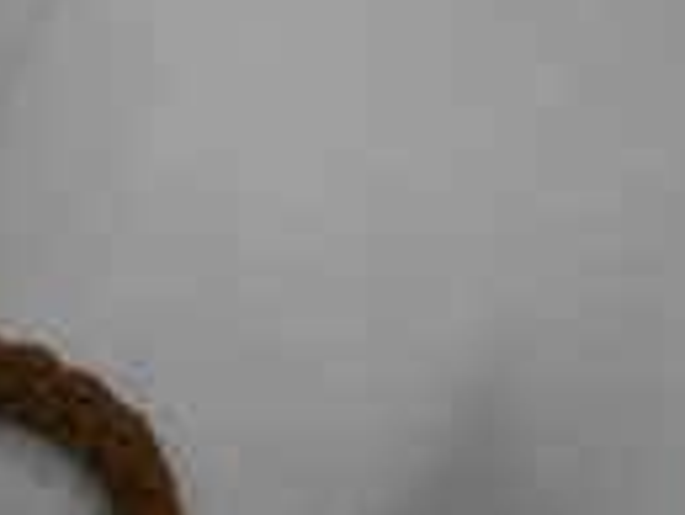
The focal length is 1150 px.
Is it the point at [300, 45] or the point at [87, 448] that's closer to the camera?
The point at [87, 448]
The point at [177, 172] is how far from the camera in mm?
Approximately 139 millimetres
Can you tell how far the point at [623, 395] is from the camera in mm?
Approximately 140 millimetres
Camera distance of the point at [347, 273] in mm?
Approximately 138 millimetres
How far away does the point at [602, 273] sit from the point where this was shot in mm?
Approximately 145 millimetres
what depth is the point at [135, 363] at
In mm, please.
Approximately 130 millimetres
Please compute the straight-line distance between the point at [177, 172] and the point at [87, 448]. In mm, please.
Approximately 36 millimetres
